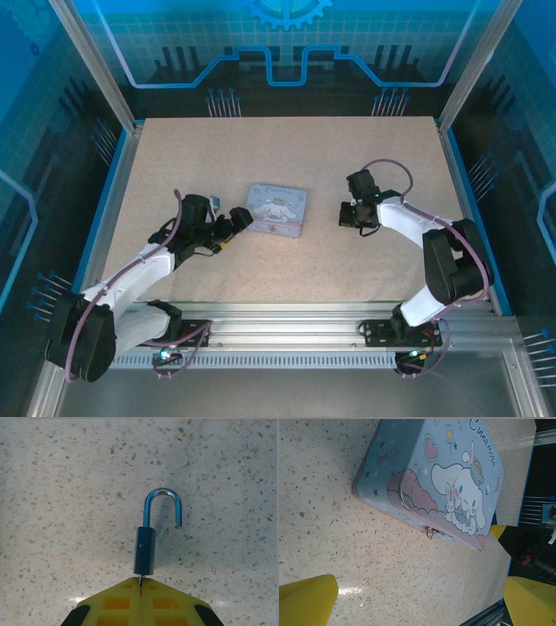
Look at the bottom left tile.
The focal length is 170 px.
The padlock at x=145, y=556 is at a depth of 8.5 cm.
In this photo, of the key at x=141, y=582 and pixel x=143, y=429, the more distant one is pixel x=143, y=429.
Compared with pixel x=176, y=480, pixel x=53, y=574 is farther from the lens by 2.4 cm.
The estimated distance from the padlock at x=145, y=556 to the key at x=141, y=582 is 1.3 cm.
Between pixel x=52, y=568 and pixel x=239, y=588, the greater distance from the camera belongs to pixel x=52, y=568.
